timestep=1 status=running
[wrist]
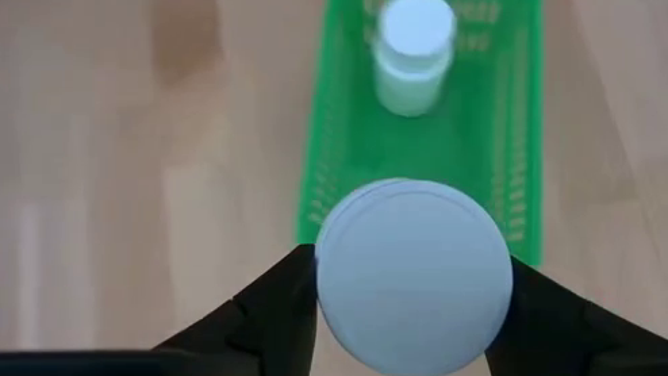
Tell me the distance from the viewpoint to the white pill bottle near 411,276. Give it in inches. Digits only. 3.1
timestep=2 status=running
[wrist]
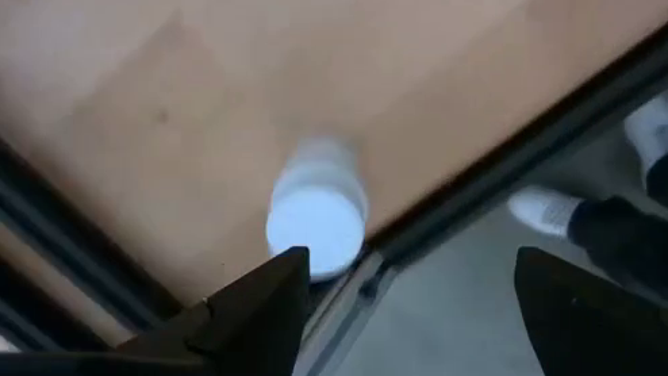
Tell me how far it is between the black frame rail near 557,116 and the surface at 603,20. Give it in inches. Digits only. 1.9
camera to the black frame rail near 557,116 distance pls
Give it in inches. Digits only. 8.3
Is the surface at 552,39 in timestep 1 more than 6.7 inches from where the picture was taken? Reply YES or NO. YES
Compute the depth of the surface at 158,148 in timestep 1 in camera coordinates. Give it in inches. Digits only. 11.3
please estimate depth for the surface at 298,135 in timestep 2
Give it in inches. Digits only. 8.8
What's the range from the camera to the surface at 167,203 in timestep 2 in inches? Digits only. 9.3
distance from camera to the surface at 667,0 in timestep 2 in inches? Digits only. 7.7
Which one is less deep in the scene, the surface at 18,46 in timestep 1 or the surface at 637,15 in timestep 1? surface at 637,15 in timestep 1
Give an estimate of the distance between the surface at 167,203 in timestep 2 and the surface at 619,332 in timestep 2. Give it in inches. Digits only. 8.5
